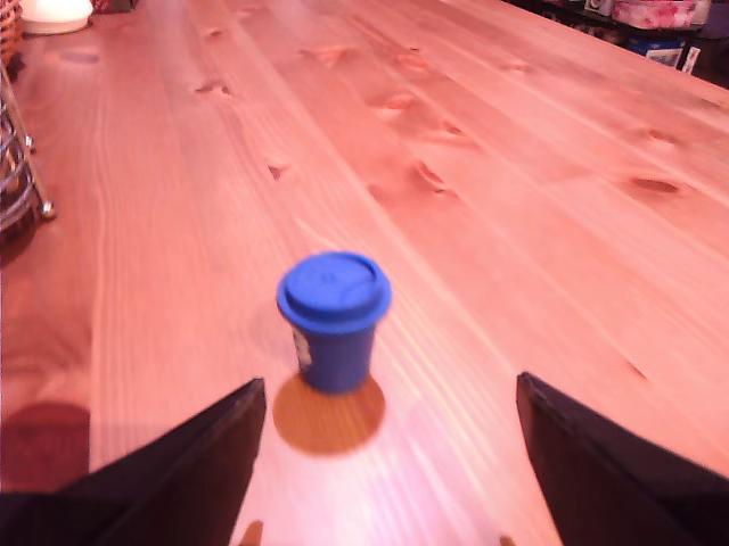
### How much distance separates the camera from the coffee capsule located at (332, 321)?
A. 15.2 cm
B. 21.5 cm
A

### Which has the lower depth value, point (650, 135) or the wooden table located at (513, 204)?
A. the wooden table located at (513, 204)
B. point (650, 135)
A

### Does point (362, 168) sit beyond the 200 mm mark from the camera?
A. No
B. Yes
B

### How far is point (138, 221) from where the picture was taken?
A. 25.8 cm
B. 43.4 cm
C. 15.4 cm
A

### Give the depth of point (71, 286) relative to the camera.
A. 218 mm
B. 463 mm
A

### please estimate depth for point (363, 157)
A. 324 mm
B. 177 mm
A

